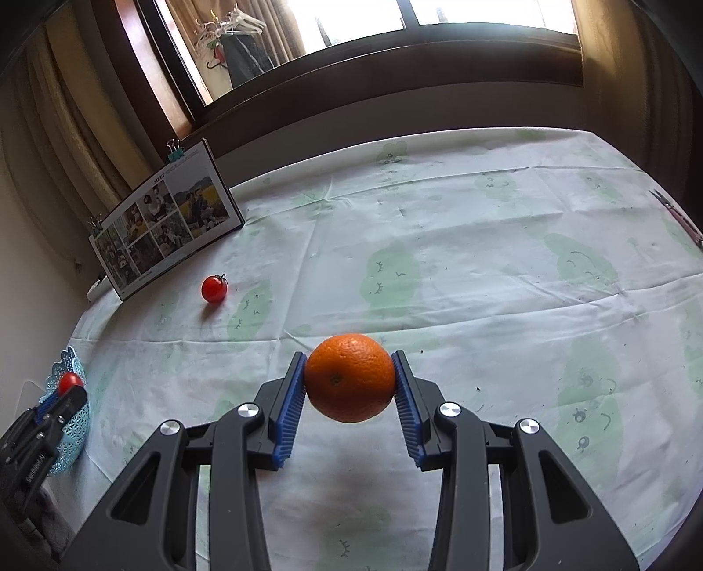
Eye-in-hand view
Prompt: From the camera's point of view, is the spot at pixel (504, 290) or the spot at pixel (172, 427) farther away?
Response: spot at pixel (504, 290)

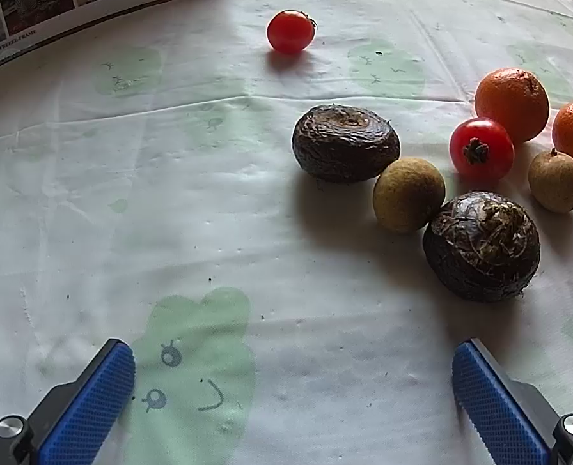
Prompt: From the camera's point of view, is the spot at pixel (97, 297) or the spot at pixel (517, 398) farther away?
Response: spot at pixel (97, 297)

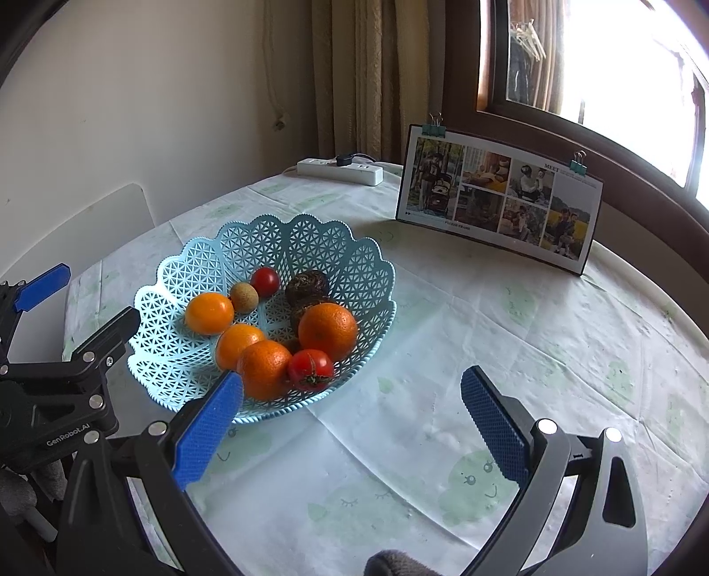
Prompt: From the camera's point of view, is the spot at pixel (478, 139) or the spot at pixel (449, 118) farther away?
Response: spot at pixel (449, 118)

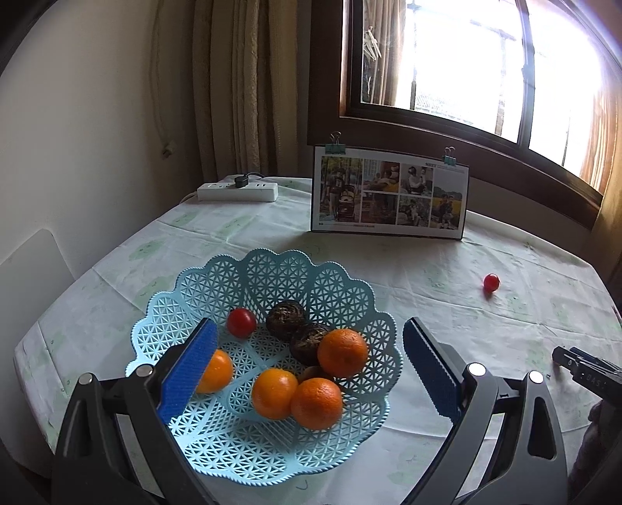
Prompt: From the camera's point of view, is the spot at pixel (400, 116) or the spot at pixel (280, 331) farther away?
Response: spot at pixel (400, 116)

